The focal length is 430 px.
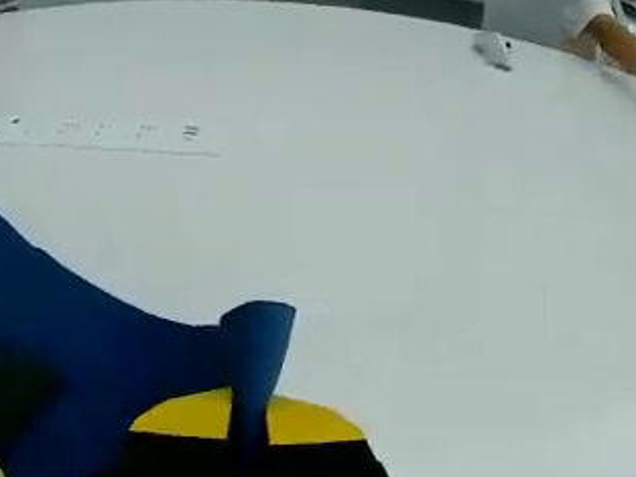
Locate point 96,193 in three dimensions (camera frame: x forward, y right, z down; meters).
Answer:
(0.295, -0.168, -0.032)

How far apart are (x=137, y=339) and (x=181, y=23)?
619 millimetres

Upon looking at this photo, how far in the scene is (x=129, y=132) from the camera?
36.1 cm

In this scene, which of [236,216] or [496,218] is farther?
[496,218]

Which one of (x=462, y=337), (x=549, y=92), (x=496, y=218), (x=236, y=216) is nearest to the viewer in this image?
(x=462, y=337)

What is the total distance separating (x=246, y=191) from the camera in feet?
1.051

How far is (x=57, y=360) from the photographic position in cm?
19.3

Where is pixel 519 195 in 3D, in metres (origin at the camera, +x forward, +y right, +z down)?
(0.366, 0.188, -0.035)

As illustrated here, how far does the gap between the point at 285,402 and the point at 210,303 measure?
14.7 cm

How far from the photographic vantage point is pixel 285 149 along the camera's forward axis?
370 mm

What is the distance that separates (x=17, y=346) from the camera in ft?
0.625

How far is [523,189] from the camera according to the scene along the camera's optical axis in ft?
1.230

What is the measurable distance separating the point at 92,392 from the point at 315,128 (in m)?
0.307

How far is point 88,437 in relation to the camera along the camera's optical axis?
0.548 ft

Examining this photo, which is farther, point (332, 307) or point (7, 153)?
point (7, 153)

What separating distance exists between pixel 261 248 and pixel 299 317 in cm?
5.9

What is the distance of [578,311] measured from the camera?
270mm

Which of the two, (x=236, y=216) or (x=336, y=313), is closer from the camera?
(x=336, y=313)

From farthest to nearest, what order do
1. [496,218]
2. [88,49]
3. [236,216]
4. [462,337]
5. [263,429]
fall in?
[88,49]
[496,218]
[236,216]
[462,337]
[263,429]

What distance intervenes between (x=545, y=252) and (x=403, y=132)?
0.187m

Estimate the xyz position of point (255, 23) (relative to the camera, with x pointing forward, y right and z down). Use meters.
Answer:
(0.662, -0.098, -0.368)

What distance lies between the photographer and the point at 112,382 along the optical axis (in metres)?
0.192

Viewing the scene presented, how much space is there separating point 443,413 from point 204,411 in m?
0.158
